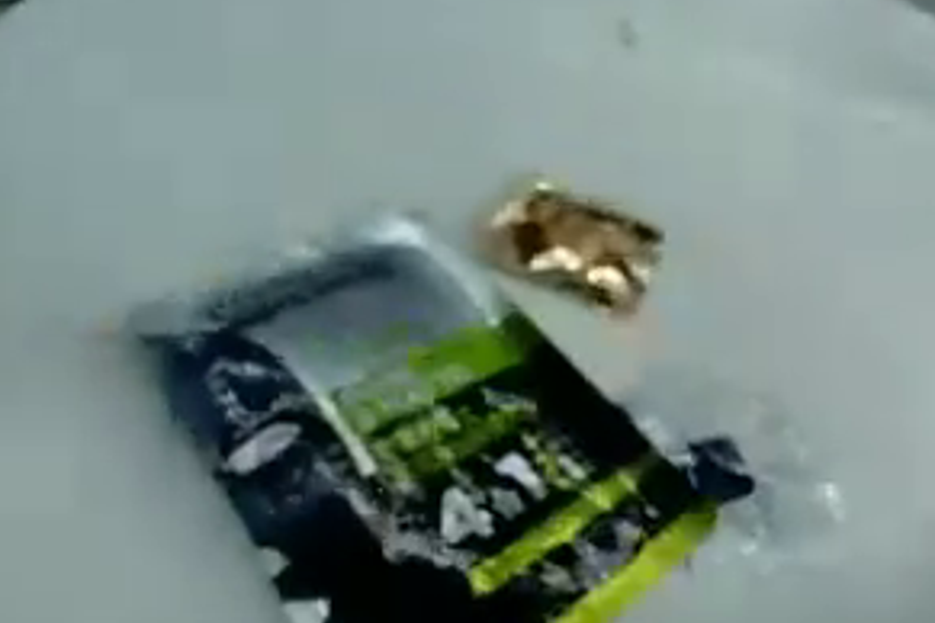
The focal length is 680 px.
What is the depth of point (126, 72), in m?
0.28
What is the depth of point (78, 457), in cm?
15.9
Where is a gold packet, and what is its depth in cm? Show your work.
Pixel: (573, 245)
Edge pixels: (492, 212), (650, 275)
Apparent span = √((650 - 492)² + (275 - 212)²) = 170 px
Real span ≈ 6.7 cm
Distance = focal length × real span / apparent span = 680 × 6.7 / 170 = 26.8 cm
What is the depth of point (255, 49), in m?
0.31
